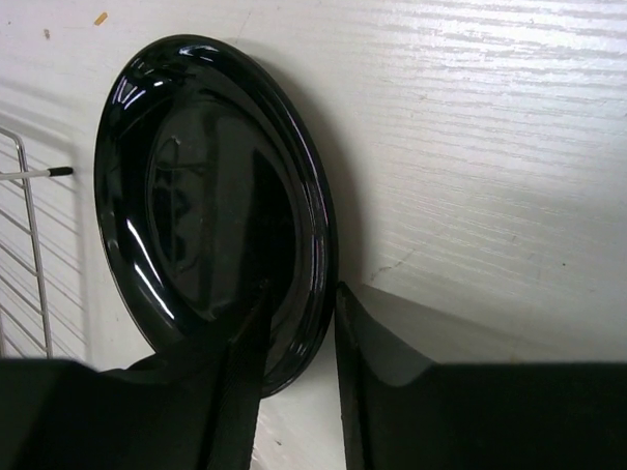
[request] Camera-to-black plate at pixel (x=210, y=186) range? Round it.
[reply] 0.17 meters
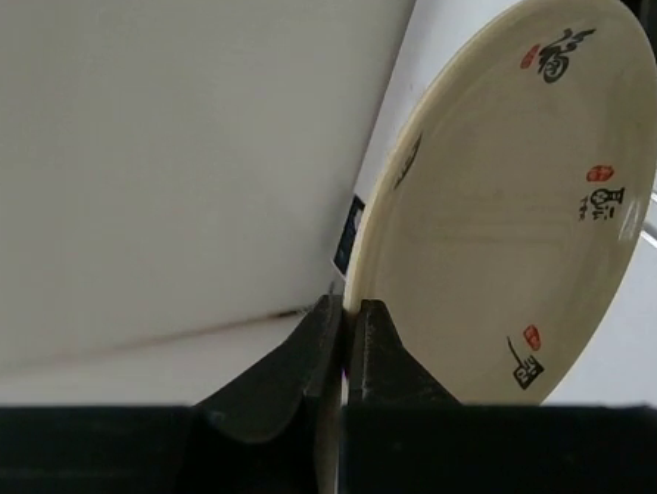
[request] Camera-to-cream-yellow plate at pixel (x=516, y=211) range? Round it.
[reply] 0.18 meters
